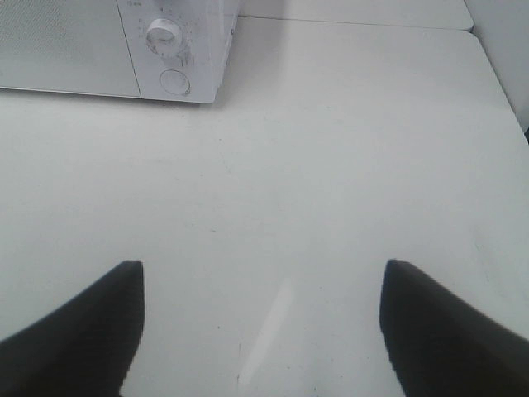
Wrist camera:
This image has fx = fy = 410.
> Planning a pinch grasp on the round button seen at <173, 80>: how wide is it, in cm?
Edge to edge, the round button seen at <173, 80> spans 3.5 centimetres.
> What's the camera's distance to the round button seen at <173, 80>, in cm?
The camera sees the round button seen at <173, 80> at a depth of 49.6 centimetres.
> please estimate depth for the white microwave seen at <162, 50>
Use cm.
The distance between the lens and the white microwave seen at <162, 50> is 44.5 centimetres.
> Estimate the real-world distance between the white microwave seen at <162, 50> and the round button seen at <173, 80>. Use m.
Going straight from the white microwave seen at <162, 50> to the round button seen at <173, 80> covers 0.055 metres.
